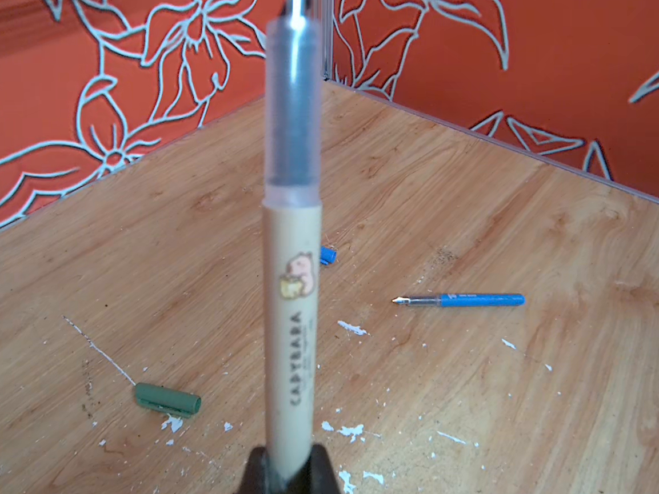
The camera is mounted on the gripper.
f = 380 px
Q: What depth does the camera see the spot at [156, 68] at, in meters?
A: Close to 0.559 m.
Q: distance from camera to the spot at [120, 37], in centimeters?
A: Its depth is about 50.2 cm.
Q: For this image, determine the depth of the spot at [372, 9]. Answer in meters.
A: 0.705 m or so.
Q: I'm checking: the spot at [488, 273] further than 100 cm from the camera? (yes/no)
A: No
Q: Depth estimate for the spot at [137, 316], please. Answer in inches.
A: 14.7 in.
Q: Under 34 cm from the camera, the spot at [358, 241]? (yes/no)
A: No
